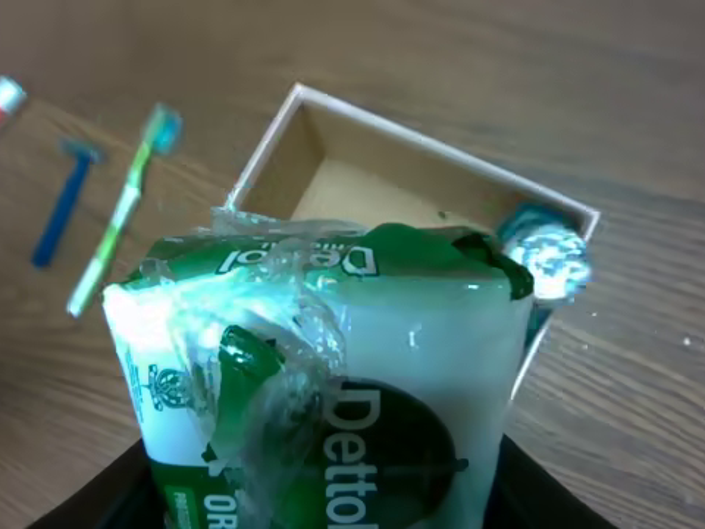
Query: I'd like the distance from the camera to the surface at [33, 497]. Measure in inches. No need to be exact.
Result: About 14 inches.
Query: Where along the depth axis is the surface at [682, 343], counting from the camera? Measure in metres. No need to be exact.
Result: About 0.34 metres.
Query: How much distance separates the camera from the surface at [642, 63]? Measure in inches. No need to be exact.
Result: About 15 inches.
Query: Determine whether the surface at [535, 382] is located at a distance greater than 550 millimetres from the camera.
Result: No.
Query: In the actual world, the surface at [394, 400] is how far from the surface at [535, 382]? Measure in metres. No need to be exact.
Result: About 0.31 metres.
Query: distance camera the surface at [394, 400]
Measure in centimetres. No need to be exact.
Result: About 6 centimetres.
